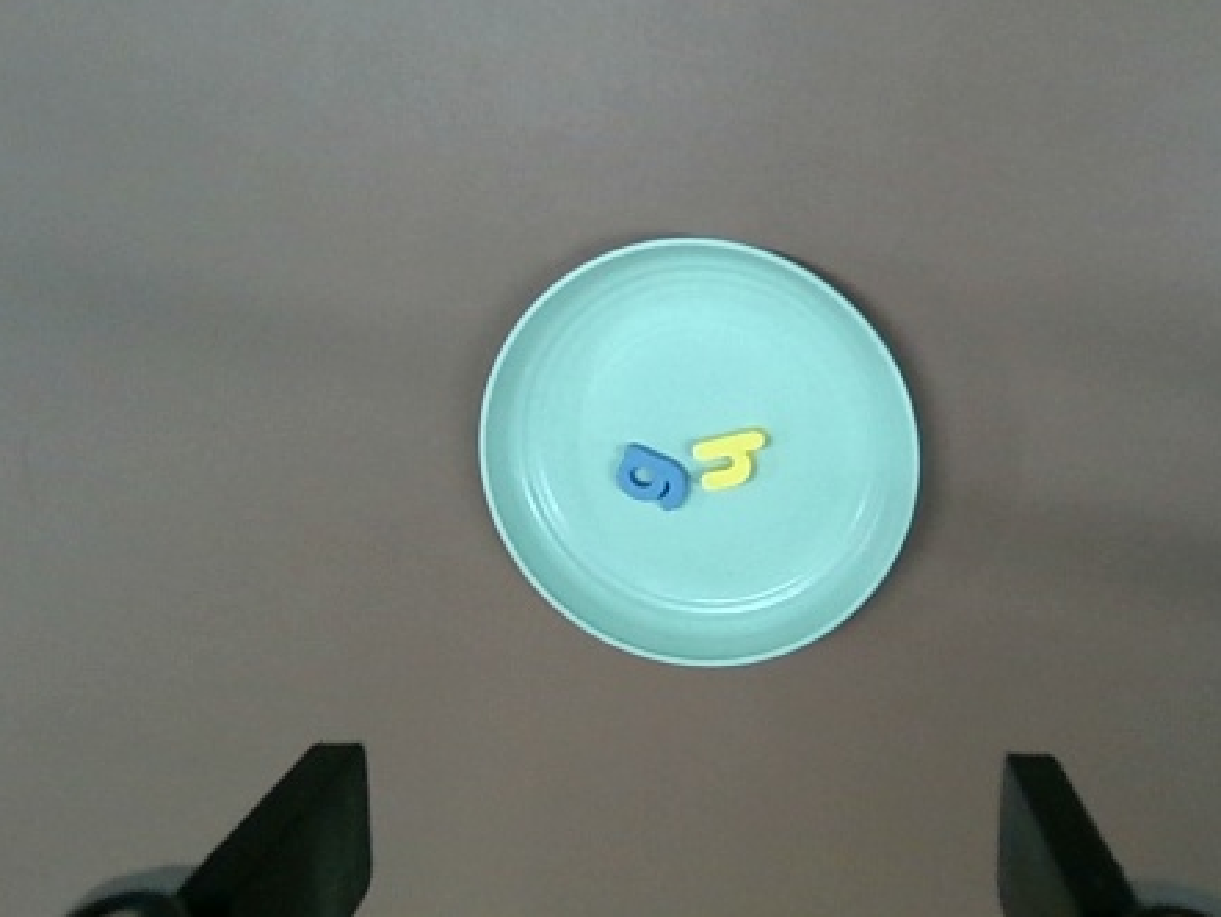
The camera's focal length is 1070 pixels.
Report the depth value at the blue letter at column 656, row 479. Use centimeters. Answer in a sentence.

It's 49.9cm away.

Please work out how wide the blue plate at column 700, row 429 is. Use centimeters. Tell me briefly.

Best guess: 19.9cm.

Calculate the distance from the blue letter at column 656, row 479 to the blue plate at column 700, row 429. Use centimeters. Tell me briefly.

~3.1cm

